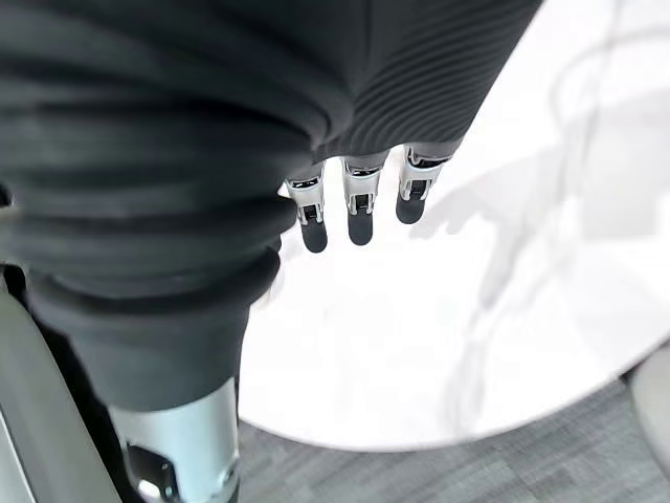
[request] Along the viewing direction, how far away is the spot at pixel (552, 260) (mm)? A rough figure will do. Write numbers in words.
[reply] Two hundred thirty millimetres
[request] Where along the depth axis is the spot at pixel (260, 271), counting from the camera (mm)? A rough figure will do. Write numbers in words.
[reply] Sixty-eight millimetres
[request] Of the spot at pixel (170, 69) and the spot at pixel (546, 177), is the latter farther from the camera?
[reply] Yep
[request] camera to the spot at pixel (163, 384) distance pls
In mm, please. A rough figure will do. Write numbers in words.
[reply] Sixty-four millimetres
[request] How far is the spot at pixel (282, 402) from me, looking through this camera (mm)? A rough figure will do. Write numbers in words.
[reply] Three hundred twenty-two millimetres
[request] how far away is the spot at pixel (282, 402) from the spot at pixel (552, 260)
In mm, please. A rough figure will do. Write numbers in words.
[reply] Two hundred fifty-seven millimetres
[request] Report the depth value at the spot at pixel (583, 178). In mm, please. A rough figure will do. Write numbers in words.
[reply] Two hundred seventeen millimetres
